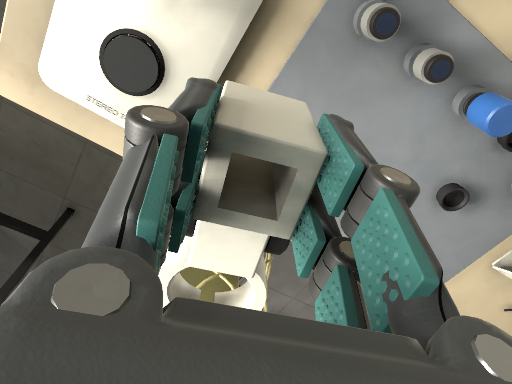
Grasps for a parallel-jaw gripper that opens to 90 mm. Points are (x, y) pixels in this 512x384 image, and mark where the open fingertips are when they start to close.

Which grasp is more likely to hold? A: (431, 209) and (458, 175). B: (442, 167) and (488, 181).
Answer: A

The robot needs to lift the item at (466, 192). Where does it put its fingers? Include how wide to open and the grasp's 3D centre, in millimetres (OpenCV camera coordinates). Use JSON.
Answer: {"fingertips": [[431, 207], [470, 181]], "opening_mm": 60, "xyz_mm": [272, 4, 452]}

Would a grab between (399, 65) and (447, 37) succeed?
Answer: Yes

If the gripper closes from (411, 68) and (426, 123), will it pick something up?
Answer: No

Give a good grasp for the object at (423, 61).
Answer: [[409, 86], [441, 36]]

